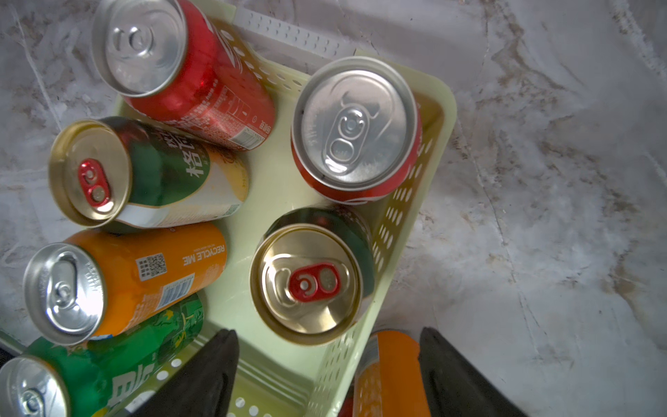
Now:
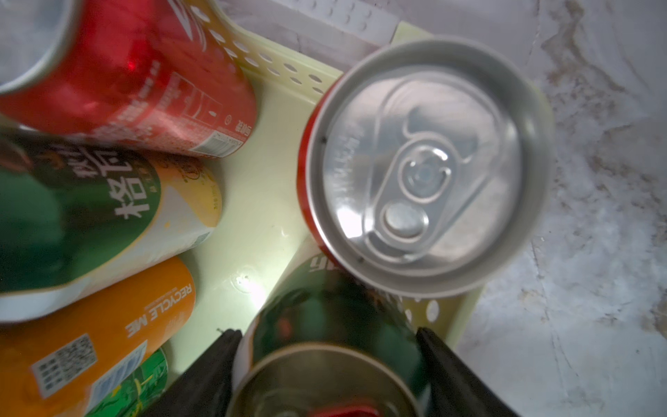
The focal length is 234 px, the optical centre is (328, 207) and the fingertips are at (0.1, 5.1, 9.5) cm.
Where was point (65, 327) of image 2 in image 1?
[152, 245]
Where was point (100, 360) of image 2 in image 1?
[168, 272]
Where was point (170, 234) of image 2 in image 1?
[214, 196]
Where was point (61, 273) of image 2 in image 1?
[157, 199]
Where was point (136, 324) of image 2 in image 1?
[188, 258]
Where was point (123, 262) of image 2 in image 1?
[186, 205]
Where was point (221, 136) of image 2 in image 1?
[249, 130]
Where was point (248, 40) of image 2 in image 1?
[269, 66]
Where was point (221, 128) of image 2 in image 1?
[249, 124]
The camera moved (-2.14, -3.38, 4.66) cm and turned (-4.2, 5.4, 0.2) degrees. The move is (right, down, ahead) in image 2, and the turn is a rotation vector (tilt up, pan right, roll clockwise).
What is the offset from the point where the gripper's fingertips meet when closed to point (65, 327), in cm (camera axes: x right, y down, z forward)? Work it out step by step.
Match in image 1: (152, 245)
Lens distortion: small
Without the rotation = (152, 245) rotated by (4.2, -5.4, -0.2) degrees = (117, 231)
Shift in y = 231 - 327 = -96 px
Pixels from centre = 231 - 207 = 24 px
Depth = (focal length · move down - pixels from centre · move ahead) / shift = (234 · (-3.38) - 24 · 4.66) / (-96) = (-790.92 - 111.84) / (-96) = -902.76 / (-96) = 9.4 cm
Right of the camera ≈ -10.6 cm
Down from the camera ≈ 4.5 cm
From the fingertips = (right, down, depth) - fingertips = (-10.6, 4.5, 9.4) - (0.1, 5.1, 9.5) = (-10.7, -0.6, -0.1) cm
Would closing now pinch that exact spot? no
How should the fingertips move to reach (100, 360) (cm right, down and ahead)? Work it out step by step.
Match in image 1: (168, 272)
Lens distortion: small
Without the rotation = (168, 272) rotated by (4.2, -5.4, -0.2) degrees = (137, 258)
Shift in y = 258 - 360 = -102 px
Pixels from centre = 258 - 207 = 51 px
Depth = (focal length · move down - pixels from centre · move ahead) / shift = (234 · (-3.38) - 51 · 4.66) / (-102) = (-790.92 - 237.66) / (-102) = -1028.58 / (-102) = 10.1 cm
Right of the camera ≈ -9.9 cm
Down from the camera ≈ 6.2 cm
From the fingertips = (right, down, depth) - fingertips = (-9.9, 6.2, 10.1) - (0.1, 5.1, 9.5) = (-10.0, 1.1, 0.6) cm
Would closing now pinch that exact spot? no
